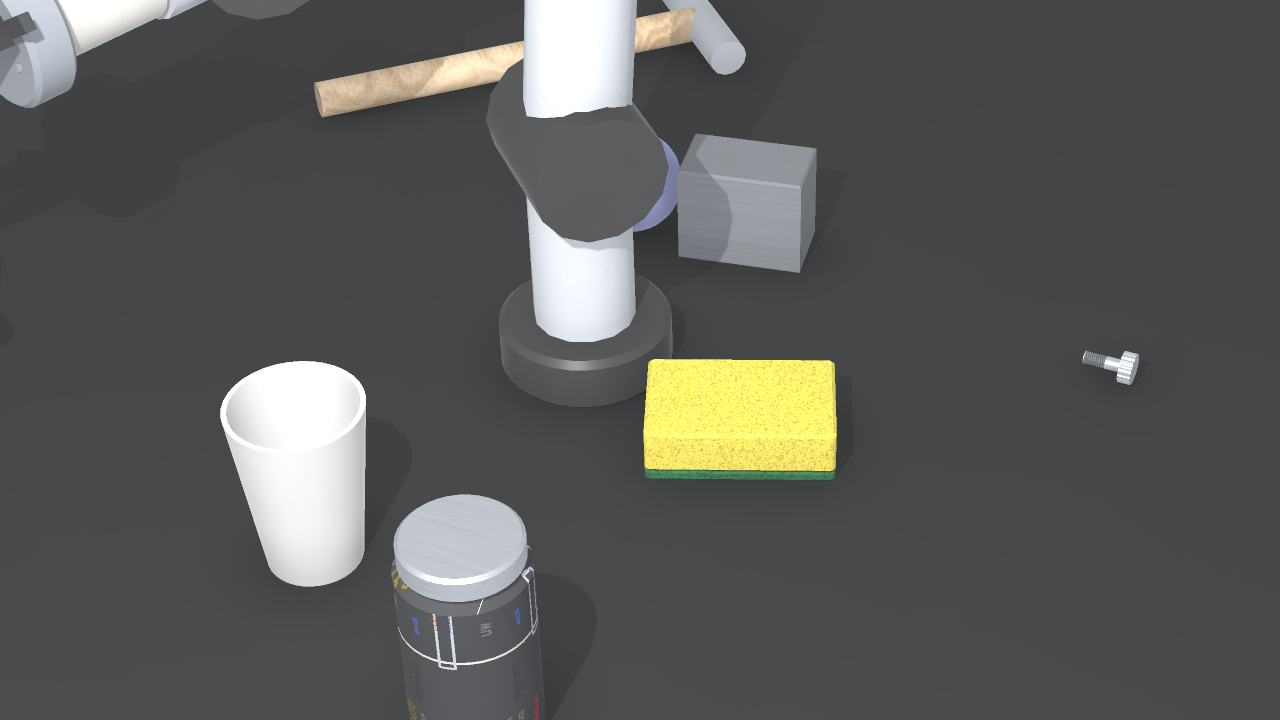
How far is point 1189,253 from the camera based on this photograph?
1.504m

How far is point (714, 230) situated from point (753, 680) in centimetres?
37.1

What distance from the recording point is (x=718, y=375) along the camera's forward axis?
1365 millimetres

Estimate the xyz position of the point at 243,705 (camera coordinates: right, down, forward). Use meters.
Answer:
(-0.205, 0.179, 1.214)

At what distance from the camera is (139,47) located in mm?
1744

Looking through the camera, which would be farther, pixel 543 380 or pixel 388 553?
pixel 543 380

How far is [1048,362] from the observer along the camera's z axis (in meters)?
1.420

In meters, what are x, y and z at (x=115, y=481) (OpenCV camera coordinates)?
(-0.303, 0.070, 1.357)

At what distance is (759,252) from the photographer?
1.495 meters

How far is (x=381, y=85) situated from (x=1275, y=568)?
71.8 centimetres

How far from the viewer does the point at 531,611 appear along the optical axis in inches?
44.74

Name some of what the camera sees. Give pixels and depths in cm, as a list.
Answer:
- bolt [1115,364]: 139.7 cm
- jar [468,612]: 110.7 cm

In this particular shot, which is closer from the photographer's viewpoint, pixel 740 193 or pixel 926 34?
pixel 740 193

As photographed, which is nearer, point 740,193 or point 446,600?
point 446,600

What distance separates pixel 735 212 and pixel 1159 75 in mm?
382

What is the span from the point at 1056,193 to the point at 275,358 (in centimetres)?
52.6

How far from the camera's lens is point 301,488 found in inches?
48.36

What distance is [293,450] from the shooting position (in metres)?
1.210
